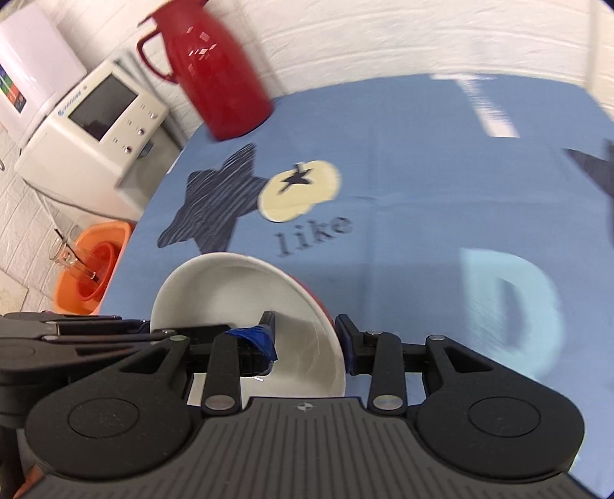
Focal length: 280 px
Pick the farther one: the spot at pixel (324, 44) or the spot at pixel (527, 254).
a. the spot at pixel (324, 44)
b. the spot at pixel (527, 254)
a
Who's farther from the camera here, the spot at pixel (326, 67) or the spot at pixel (75, 213)?
a. the spot at pixel (75, 213)
b. the spot at pixel (326, 67)
a
Find out if the spot at pixel (309, 140) is farther than 20 centimetres from the camera
a. Yes
b. No
a
How far away does the spot at pixel (294, 231) sit from the point where this was shot?
a. 63.9 centimetres
b. 44.9 centimetres
c. 91.1 centimetres
d. 31.5 centimetres
d
